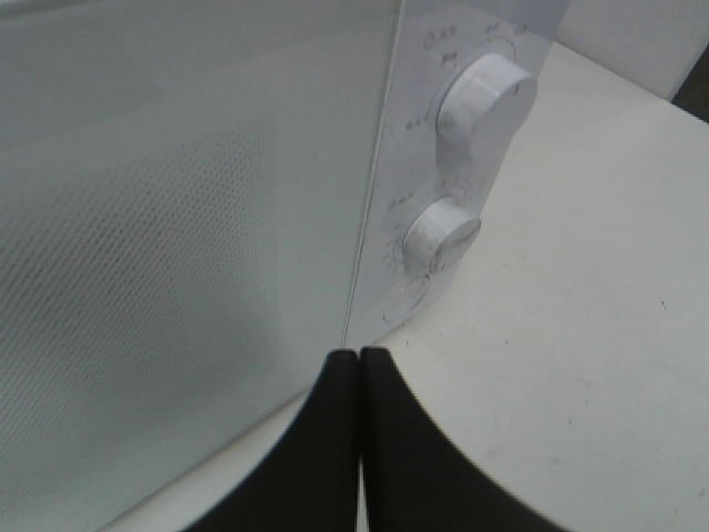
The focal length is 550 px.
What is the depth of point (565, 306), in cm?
40.1
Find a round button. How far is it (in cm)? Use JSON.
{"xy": [491, 96], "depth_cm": 22.0}
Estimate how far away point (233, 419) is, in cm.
27.8
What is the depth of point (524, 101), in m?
0.238
